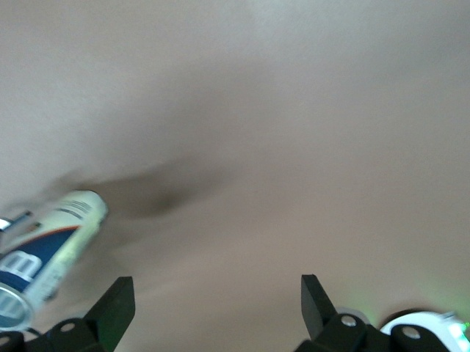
Looking at this frame, should the TCP go left to align with the can located at (48, 243)? True or false? -> True
Quick check: fingertips to the can located at (48, 243), along the approach axis, how far? Tell me briefly. -> 0.183 metres along the approach axis.
